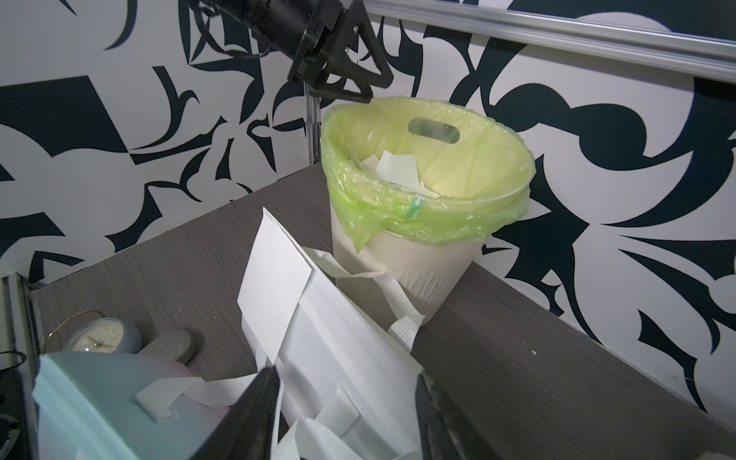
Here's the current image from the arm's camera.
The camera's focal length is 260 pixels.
<question>Distance the end effector must still advance to draw level with the whole white receipt sheet at column 275, row 271?</question>
<answer>around 14.9 cm</answer>
<question>How far does the whole white receipt sheet at column 275, row 271 sit to either side of the jaws?</question>
<answer>8.0 cm left</answer>
